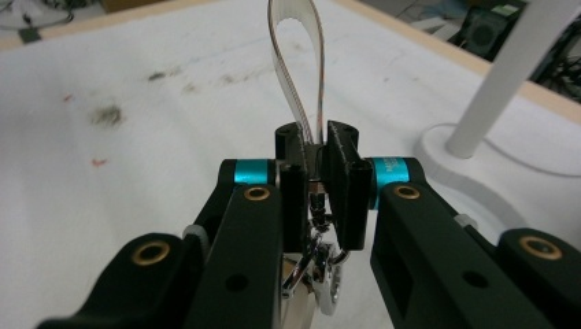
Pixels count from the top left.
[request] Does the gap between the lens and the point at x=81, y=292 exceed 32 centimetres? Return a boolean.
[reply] false
